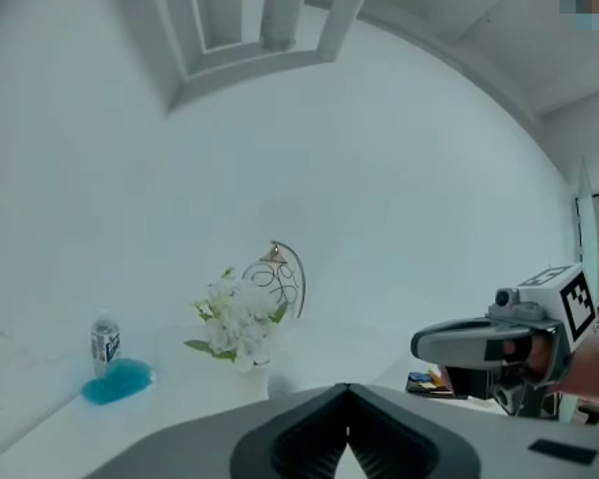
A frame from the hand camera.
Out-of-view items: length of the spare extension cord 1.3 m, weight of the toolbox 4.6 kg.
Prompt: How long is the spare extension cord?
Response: 1.3 m

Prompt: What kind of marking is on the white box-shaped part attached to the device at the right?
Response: Black-and-white square fiducial markers

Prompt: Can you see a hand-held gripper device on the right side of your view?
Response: Yes, there is a grey and white gripper device on the right.

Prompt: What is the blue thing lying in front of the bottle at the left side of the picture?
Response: It is a soft-looking, shiny blue lump.

Prompt: How far back from the lens is the spot at pixel column 498, row 115, in mm? Leave out the unit.
Response: 937

